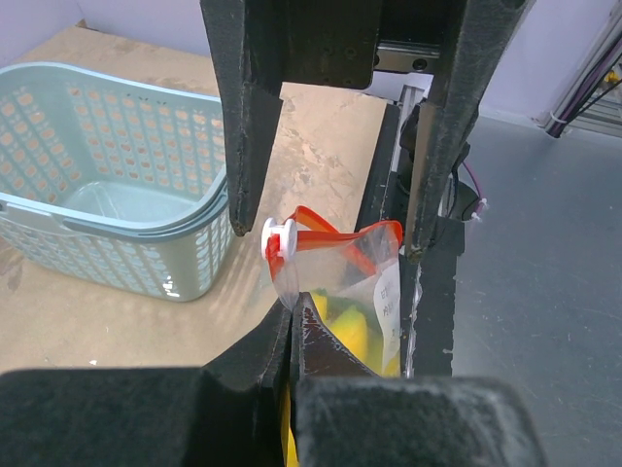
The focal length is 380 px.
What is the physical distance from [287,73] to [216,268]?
12.46 inches

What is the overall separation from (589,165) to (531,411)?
496mm

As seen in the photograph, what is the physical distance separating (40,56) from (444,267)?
2.739ft

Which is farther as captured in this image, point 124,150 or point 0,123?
point 124,150

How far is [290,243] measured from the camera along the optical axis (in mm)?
126

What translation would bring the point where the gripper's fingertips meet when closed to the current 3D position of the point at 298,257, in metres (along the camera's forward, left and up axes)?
(0.002, -0.001, 0.017)

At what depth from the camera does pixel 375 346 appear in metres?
0.222

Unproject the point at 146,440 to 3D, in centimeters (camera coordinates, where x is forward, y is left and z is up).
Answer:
(2.9, 1.3, -1.6)

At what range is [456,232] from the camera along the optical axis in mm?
550

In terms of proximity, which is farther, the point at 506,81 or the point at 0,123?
the point at 506,81

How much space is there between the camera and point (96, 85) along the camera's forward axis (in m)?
0.425

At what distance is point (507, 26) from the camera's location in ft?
0.328

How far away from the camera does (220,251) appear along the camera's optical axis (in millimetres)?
439

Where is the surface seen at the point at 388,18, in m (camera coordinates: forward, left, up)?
(0.145, -0.028, 0.084)

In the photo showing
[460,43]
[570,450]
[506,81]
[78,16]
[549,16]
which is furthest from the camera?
[78,16]

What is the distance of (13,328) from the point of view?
406mm

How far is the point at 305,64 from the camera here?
6.21 inches

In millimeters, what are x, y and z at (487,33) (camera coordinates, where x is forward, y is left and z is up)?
(101, -46, 55)

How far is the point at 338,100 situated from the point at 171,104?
0.395 metres

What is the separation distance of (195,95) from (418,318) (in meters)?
0.364

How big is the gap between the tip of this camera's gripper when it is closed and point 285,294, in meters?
0.024

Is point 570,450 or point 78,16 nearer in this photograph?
point 570,450

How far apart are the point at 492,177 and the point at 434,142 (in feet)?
1.920

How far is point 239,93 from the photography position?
4.52 inches

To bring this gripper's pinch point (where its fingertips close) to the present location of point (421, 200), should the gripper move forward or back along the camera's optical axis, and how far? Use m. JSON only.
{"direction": "back", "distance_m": 0.028}

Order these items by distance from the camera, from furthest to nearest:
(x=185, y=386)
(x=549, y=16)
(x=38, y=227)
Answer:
1. (x=549, y=16)
2. (x=38, y=227)
3. (x=185, y=386)

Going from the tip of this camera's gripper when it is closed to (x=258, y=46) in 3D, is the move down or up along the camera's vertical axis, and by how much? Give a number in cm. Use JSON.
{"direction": "up", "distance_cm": 8.4}
